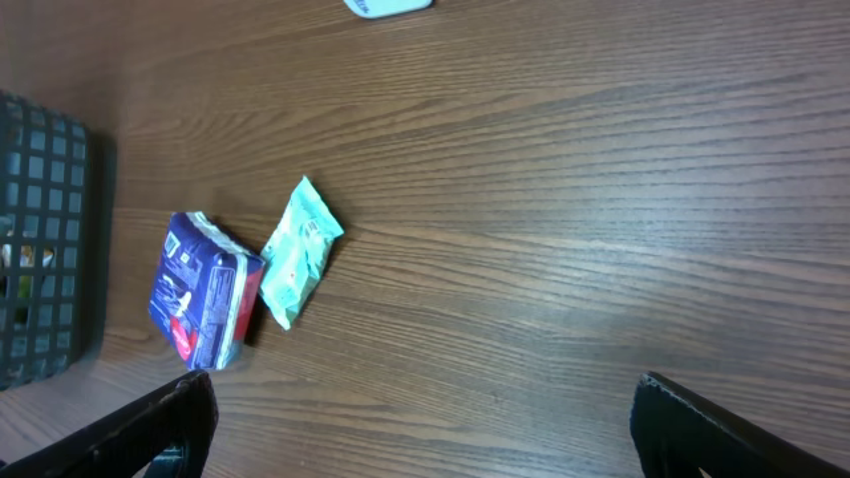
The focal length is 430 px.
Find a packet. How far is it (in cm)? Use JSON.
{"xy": [296, 250], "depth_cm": 42.0}
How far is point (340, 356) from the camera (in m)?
0.421
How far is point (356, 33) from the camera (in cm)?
44.4
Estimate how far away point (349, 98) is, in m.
0.441
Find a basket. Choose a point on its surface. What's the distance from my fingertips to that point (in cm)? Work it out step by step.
Where the fingertips would meet: pixel (419, 395), depth ≈ 9.5 cm
Basket: pixel (55, 201), depth ≈ 54.2 cm
Forward = object depth - fingertip depth = 54.2 - 9.5 = 44.7 cm
Right of the fingertips ≈ -46.5 cm
Down from the fingertips ≈ -8.1 cm
Straight-line distance = √(forward² + right² + down²) = √(44.7² + (-46.5)² + (-8.1)²) = 65.0 cm
